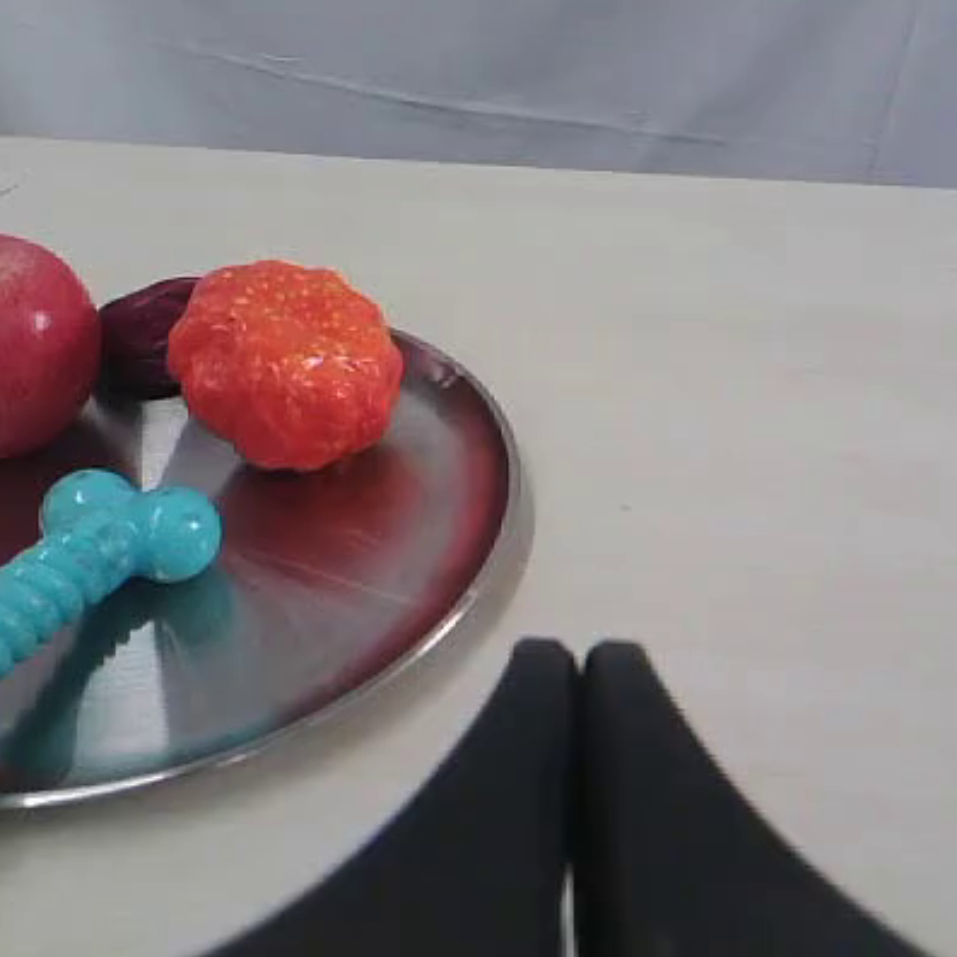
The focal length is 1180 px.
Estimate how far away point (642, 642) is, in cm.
37.2
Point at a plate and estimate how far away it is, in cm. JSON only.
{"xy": [353, 562], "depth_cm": 39.5}
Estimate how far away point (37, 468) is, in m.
0.439
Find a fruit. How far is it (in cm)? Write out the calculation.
Location: (283, 357)
Edge pixels: (196, 287), (380, 438)
Size in pixels = √((380 - 196)² + (438 - 287)²) = 238 px
Physical size ≈ 8.4 cm
Depth = focal length × physical size / size in pixels = 1180 × 8.4 / 238 = 41.6 cm
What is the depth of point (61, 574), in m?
0.357
